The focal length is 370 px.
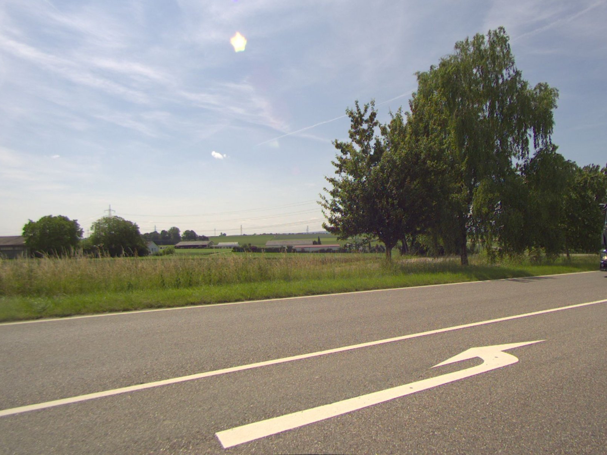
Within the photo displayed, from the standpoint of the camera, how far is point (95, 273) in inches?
371

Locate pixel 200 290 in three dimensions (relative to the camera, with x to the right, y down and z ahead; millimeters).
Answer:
(-2353, 1377, 8619)

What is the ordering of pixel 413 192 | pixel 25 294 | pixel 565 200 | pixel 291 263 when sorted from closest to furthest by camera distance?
pixel 25 294 → pixel 291 263 → pixel 413 192 → pixel 565 200

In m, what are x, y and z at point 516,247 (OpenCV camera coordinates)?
(13.11, 1.16, 22.51)

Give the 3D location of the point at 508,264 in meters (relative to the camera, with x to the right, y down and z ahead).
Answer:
(9.34, 1.62, 16.67)

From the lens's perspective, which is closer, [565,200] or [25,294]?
[25,294]

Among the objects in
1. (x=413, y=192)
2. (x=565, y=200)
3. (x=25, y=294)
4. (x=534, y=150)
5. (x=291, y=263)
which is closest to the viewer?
(x=25, y=294)

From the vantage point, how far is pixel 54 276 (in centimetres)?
889

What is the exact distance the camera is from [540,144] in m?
22.4

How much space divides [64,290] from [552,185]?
24.4 m

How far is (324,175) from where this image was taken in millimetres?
18934

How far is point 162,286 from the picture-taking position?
368 inches

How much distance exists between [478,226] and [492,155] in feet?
17.9

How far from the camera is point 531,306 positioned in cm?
753

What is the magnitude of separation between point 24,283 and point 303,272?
23.5 ft

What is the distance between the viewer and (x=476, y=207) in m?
21.2

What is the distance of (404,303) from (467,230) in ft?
54.2

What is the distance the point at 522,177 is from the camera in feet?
79.3

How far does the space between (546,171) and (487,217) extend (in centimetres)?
531

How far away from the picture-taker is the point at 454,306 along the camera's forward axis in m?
7.59

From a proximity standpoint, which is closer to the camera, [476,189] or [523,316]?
[523,316]

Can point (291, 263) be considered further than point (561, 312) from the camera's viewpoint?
Yes

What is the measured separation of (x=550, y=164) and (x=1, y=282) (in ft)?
86.3
